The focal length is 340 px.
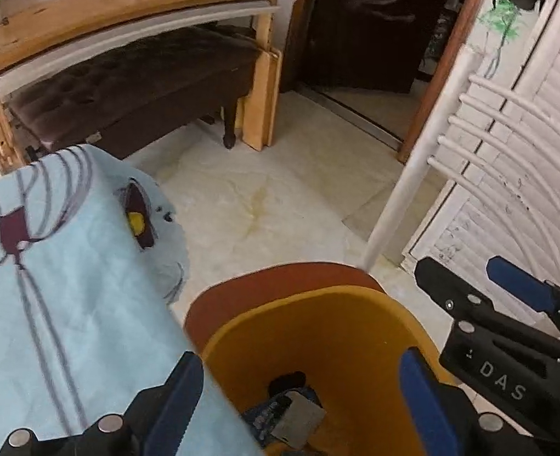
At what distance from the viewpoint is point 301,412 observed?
42.0cm

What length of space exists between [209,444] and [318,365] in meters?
0.339

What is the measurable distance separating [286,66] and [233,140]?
703 millimetres

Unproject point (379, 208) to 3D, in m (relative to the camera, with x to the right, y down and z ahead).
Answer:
(0.413, -0.087, 1.370)

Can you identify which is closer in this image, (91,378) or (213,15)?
(91,378)

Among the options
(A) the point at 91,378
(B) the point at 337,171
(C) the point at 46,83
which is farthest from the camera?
(B) the point at 337,171

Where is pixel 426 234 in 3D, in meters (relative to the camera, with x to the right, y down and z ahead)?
(0.465, 0.013, 1.000)

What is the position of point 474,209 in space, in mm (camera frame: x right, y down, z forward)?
(551, -69, 850)

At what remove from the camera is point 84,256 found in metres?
0.178

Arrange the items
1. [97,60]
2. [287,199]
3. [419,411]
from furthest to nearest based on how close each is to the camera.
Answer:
1. [287,199]
2. [97,60]
3. [419,411]

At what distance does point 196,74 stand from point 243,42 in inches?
11.44

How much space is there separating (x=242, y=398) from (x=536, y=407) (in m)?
0.388

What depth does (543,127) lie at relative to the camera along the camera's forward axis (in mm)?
593

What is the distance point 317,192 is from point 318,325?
1.056 meters

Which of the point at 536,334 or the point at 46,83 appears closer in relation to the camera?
the point at 536,334

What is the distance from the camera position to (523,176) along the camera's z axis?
27.27 inches

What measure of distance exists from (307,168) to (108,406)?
139.4 centimetres

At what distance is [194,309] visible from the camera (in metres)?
0.526

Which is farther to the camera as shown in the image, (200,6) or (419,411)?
(200,6)

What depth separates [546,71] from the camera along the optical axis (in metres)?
0.521

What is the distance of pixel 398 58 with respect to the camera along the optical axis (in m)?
1.866

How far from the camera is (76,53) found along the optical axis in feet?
2.065

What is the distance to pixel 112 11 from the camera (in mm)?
647
